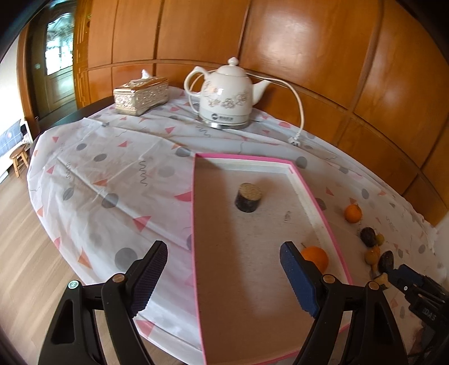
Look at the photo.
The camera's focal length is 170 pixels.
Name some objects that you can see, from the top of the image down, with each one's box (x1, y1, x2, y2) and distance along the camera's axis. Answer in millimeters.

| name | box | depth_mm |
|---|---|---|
| white ceramic electric kettle | [184, 57, 270, 128] | 373 |
| gold tissue box | [113, 77, 168, 116] | 400 |
| white tray with pink rim | [192, 153, 352, 365] | 152 |
| dark cylindrical block | [235, 183, 262, 213] | 231 |
| orange fruit | [344, 204, 362, 223] | 263 |
| orange fruit | [301, 246, 329, 274] | 172 |

